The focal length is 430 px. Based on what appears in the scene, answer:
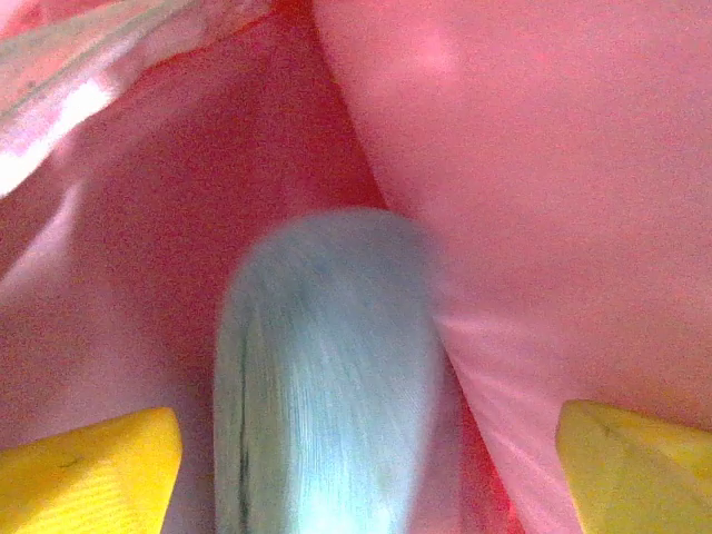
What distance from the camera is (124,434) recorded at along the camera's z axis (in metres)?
0.08

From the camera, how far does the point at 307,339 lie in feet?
0.35

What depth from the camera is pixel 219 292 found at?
131 millimetres

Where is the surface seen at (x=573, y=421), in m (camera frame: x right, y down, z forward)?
(0.043, 0.031, 0.087)

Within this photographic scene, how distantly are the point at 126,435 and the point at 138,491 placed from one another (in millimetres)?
11

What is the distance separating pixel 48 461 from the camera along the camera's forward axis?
7.2 centimetres

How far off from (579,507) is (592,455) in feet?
0.05

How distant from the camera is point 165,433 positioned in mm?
89

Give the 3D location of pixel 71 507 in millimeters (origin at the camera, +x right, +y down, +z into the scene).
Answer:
(-42, 35, 62)

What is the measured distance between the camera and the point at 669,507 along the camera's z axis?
0.06 m

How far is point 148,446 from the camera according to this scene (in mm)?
83

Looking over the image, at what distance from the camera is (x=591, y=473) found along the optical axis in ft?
0.27

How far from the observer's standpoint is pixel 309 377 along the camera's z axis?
4.11 inches

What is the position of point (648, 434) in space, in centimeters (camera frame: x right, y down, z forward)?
(4.9, 2.8, 7.3)
